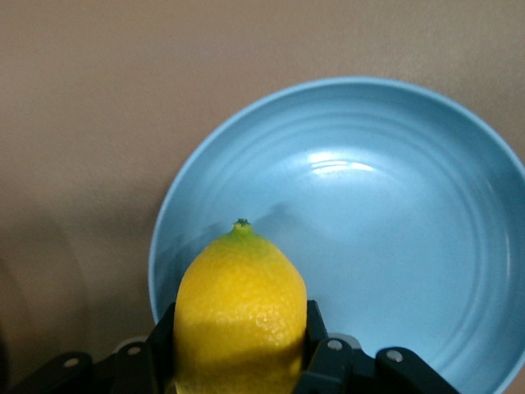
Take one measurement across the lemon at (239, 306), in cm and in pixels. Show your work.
Actual size ≈ 5.1 cm
Edge pixels: (175, 306), (306, 306)
Size in the image = 306 − 175 = 131 px
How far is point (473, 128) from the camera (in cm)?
14.4
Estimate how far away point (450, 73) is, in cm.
16.4
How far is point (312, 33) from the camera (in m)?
0.162
